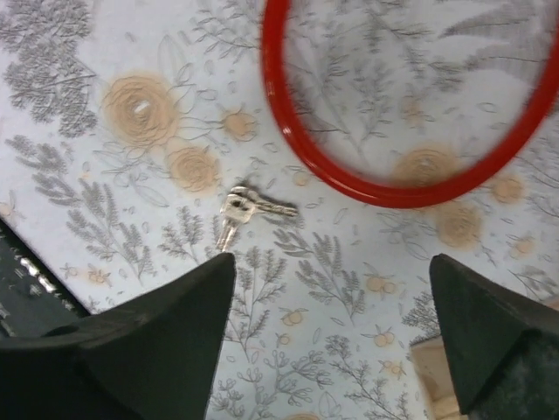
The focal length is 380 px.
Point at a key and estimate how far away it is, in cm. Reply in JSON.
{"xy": [265, 206], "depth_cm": 23.5}
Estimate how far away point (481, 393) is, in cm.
9.6
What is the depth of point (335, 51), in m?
0.210
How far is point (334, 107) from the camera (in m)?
0.219
